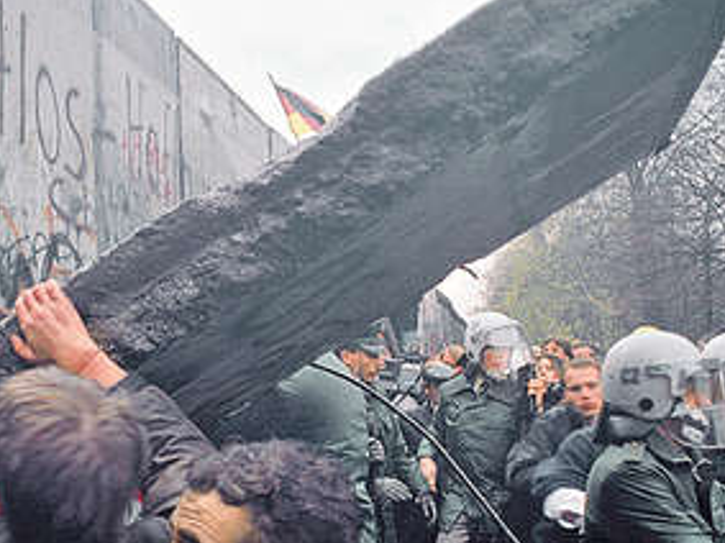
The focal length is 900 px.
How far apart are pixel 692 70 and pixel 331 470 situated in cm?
175

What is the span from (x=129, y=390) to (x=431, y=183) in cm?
87

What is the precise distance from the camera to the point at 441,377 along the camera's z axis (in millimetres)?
8986

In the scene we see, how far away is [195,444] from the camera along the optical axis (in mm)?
2128

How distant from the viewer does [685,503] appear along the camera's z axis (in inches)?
133

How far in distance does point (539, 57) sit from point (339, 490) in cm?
103

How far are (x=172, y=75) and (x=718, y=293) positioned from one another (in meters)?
17.2

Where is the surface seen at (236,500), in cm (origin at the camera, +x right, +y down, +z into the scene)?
(-25, 45, 176)

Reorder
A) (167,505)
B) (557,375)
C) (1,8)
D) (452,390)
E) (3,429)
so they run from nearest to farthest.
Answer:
(3,429) → (167,505) → (1,8) → (452,390) → (557,375)

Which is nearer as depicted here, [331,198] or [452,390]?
[331,198]

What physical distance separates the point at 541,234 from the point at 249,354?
29441mm

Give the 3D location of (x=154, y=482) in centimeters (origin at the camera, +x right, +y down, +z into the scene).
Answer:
(-48, 49, 202)

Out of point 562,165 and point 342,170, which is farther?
point 562,165

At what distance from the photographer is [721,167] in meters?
20.9

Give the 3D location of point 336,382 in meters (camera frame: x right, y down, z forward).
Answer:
(-0.13, 0.52, 4.22)

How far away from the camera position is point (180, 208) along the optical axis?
2.14 m

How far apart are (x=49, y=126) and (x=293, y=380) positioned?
2.92 m

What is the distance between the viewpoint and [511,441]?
259 inches

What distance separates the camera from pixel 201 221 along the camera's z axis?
212 cm

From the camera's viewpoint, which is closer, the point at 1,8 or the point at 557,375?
the point at 1,8

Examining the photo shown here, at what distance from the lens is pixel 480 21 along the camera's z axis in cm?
208

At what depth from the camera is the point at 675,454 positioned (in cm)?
353

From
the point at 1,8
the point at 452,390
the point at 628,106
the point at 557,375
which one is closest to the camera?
the point at 628,106
